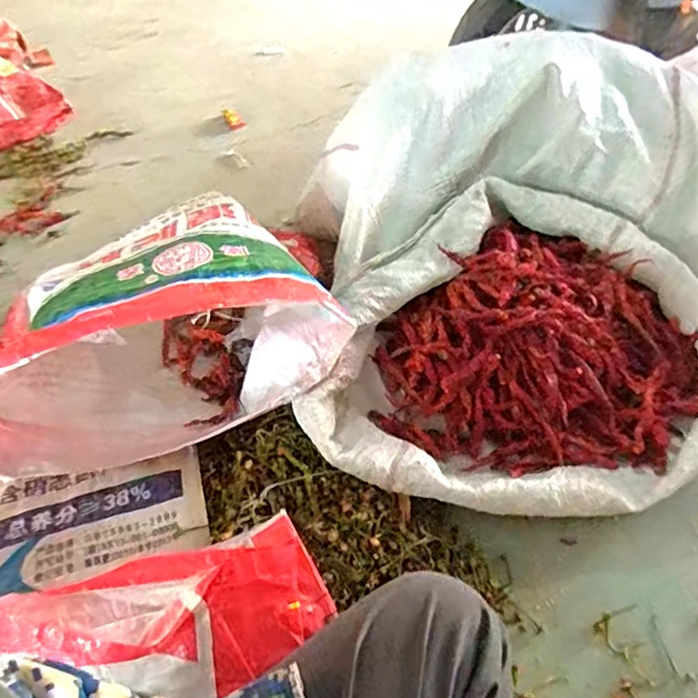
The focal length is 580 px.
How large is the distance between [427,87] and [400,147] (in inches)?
4.28

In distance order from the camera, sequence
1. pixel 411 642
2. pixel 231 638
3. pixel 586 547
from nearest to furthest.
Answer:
pixel 411 642 < pixel 231 638 < pixel 586 547

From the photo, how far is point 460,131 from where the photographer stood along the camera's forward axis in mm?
826

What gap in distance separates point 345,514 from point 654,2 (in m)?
1.265

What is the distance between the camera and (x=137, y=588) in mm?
554

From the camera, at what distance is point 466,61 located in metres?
0.874

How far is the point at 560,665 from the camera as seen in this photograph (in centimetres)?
54.6

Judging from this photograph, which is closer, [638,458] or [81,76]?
[638,458]

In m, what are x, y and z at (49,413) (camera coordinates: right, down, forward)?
(-0.382, 0.083, 0.743)

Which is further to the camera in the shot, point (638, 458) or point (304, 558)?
point (638, 458)

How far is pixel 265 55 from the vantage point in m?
2.117

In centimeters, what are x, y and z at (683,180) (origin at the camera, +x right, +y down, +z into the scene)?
(45.0, -22.5, 77.2)

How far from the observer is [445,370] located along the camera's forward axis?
2.330 ft

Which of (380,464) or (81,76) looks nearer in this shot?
(380,464)

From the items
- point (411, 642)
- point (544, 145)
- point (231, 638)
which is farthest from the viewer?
point (544, 145)

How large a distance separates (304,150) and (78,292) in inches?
38.77

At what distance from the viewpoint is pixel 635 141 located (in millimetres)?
797

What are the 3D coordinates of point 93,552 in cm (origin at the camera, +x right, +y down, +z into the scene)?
(-27.7, 22.3, 62.6)

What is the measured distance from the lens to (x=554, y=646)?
55.8 cm

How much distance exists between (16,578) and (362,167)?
661 millimetres

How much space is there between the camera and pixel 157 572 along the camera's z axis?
55.8 centimetres

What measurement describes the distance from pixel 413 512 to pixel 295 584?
165 mm

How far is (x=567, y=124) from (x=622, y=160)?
9.0 cm
